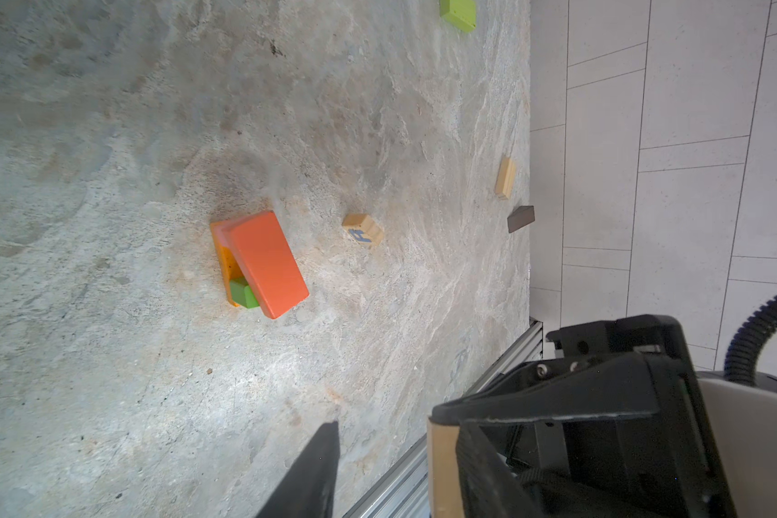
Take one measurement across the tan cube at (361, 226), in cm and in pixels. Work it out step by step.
Physical size ≈ 3.9 cm
Opposite edges: (349, 214), (378, 244)
Apparent size = sqrt((378 - 349)^2 + (244 - 214)^2) = 42 px
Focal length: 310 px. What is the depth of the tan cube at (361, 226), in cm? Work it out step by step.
Depth = focal length * physical size / apparent size = 310 * 3.9 / 42 = 28.8 cm
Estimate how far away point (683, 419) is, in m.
0.114
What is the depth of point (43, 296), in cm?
16.6
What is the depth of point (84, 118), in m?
0.172
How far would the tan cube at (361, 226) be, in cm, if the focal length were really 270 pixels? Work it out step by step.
Depth = focal length * physical size / apparent size = 270 * 3.9 / 42 = 25.1 cm
